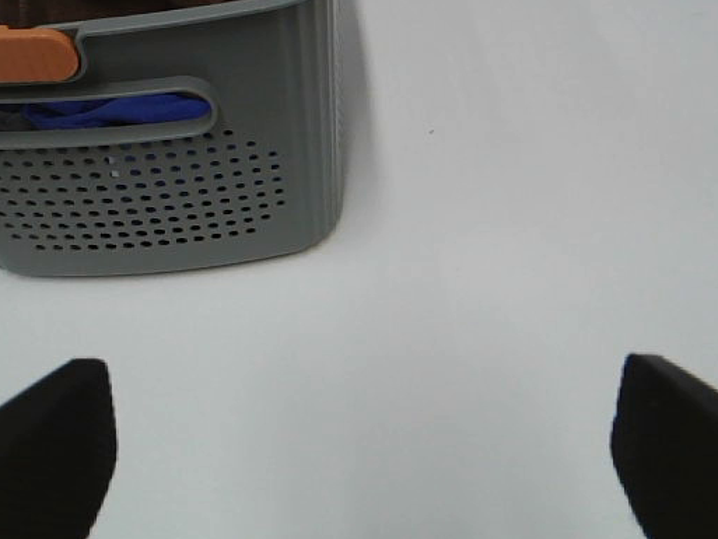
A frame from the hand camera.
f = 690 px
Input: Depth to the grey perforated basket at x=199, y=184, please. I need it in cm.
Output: approx. 37.3 cm
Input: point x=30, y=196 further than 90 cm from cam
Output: no
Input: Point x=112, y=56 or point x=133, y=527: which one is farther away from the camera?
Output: point x=133, y=527
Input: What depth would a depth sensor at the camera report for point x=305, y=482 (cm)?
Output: approx. 36.3 cm
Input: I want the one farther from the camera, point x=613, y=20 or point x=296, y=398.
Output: point x=613, y=20
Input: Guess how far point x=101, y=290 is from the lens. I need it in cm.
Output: approx. 44.0 cm
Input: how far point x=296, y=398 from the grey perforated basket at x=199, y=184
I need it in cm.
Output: approx. 13.0 cm
